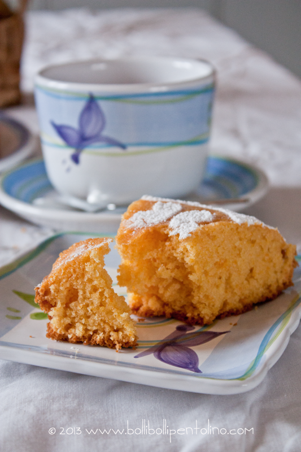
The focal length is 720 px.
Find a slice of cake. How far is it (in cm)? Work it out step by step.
Position in the image: (199, 260)
Edges: (120, 252), (292, 270)
Size in pixels = √((292 - 120)² + (270 - 252)²) = 173 px
Actual size ≈ 7.7 cm
Distance from the camera = focal length · actual size / size in pixels = 720 · 7.7 / 173 = 32.0 cm
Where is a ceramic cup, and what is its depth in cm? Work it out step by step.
Position in the image: (125, 127)
Edges: (42, 135), (209, 118)
Size in pixels = √((209 - 42)² + (135 - 118)²) = 168 px
Actual size ≈ 9.3 cm
Distance from the camera = focal length · actual size / size in pixels = 720 · 9.3 / 168 = 39.9 cm
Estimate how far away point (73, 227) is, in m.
0.380
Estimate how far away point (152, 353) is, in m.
0.286
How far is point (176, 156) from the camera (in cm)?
40.0
